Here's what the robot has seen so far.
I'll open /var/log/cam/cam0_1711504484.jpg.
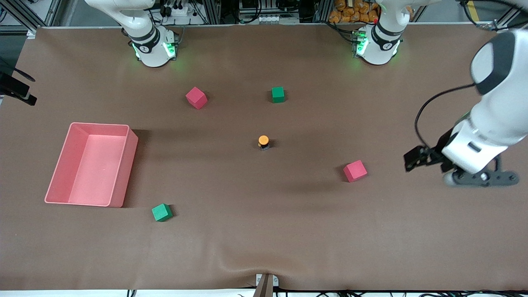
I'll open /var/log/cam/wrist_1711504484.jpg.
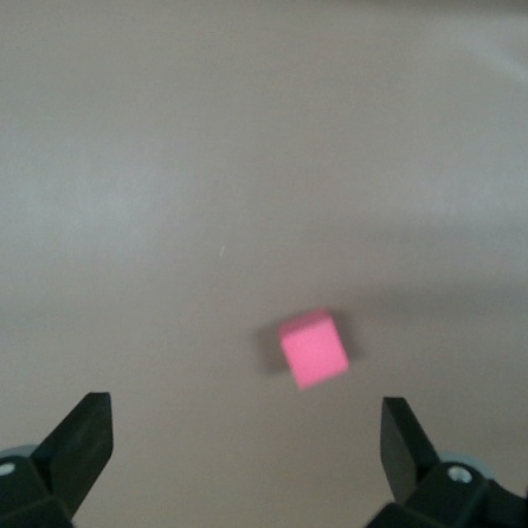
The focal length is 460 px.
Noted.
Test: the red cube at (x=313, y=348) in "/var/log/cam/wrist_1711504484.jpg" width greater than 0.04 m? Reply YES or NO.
YES
